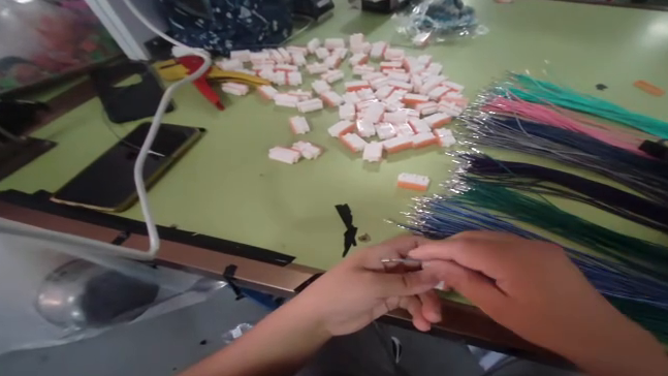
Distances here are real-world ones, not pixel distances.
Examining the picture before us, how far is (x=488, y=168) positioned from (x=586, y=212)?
0.11 meters

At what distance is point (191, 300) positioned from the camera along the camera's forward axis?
573 mm

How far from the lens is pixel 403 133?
1.310 ft

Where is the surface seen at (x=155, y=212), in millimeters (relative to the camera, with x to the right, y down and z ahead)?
(-177, 36, 355)

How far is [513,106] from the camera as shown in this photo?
425 mm

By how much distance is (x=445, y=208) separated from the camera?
0.31 meters

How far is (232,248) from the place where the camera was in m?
0.32

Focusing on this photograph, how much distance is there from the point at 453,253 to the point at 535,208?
0.628ft

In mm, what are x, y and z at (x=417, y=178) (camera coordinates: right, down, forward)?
(91, -13, 346)

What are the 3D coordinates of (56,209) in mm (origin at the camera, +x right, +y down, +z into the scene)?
(-272, 32, 363)

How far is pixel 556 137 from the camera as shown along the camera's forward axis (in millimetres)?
373

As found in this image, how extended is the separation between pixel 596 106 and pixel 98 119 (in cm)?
64.4

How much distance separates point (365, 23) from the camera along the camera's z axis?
68.9cm

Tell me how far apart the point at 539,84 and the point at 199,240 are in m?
0.52

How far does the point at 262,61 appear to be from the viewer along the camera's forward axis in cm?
55.6

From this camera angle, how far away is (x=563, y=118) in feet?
1.31

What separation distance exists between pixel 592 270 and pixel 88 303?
2.111ft
